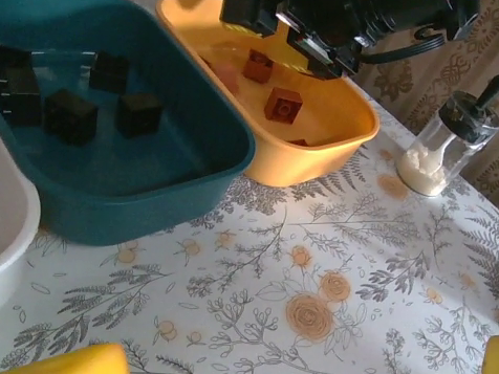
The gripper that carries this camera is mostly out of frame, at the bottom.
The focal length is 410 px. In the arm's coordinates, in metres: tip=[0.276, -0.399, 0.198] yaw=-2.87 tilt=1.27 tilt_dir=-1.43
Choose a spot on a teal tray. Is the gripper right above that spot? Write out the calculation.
Teal tray: pixel (168, 195)
Going straight down, the gripper lands: below the picture
Error right in the picture ≈ -0.044 m
Error up in the picture ≈ 0.146 m
Picture right, in the arm's axes = (cos(yaw), sin(yaw)) = (cos(-2.87), sin(-2.87)) = (-0.963, -0.268)
Picture up, in the arm's axes = (-sin(yaw), cos(yaw)) = (0.268, -0.963)
Move = error right * picture right + error up * picture up = -0.044 * (-0.963, -0.268) + 0.146 * (0.268, -0.963) = (0.081, -0.129) m
Goal = tip + move = (0.276, -0.399) + (0.081, -0.129) = (0.357, -0.528) m
Distance to move = sqrt(0.081^2 + (-0.129)^2) = 0.152 m
Lined up (within 0.02 m)? 0.152 >= 0.02, so no
